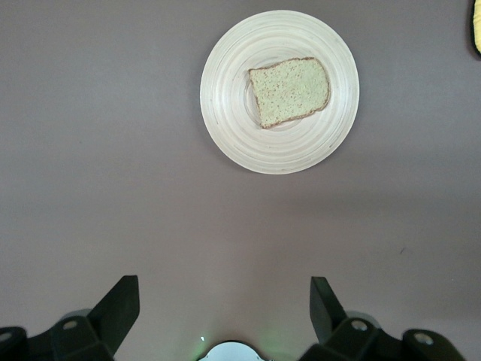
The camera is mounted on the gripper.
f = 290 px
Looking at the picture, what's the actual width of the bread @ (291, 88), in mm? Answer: around 142 millimetres
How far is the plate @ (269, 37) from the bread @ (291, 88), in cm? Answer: around 10.3 centimetres
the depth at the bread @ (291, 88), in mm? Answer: around 561 millimetres
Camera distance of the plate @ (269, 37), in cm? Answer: around 55.1 centimetres
